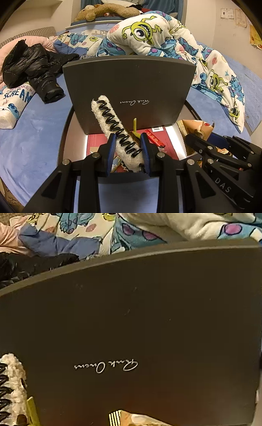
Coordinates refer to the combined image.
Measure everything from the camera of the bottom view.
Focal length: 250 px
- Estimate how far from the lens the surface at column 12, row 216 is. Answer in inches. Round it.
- 56 in.
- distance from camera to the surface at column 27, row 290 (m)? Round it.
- 0.24 m.
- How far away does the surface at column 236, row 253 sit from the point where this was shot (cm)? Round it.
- 18 cm.
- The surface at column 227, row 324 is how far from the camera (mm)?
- 210 mm.
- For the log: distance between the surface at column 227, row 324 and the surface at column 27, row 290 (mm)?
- 191 mm.
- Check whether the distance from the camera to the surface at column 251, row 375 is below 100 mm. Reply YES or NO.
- NO.
